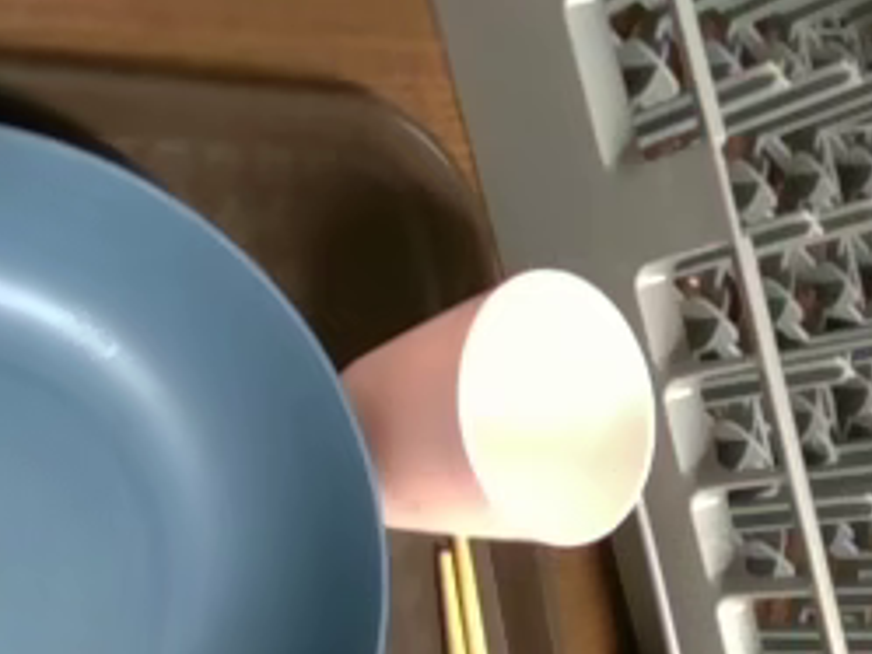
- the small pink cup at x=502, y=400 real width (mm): 86
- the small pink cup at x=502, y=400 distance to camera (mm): 320
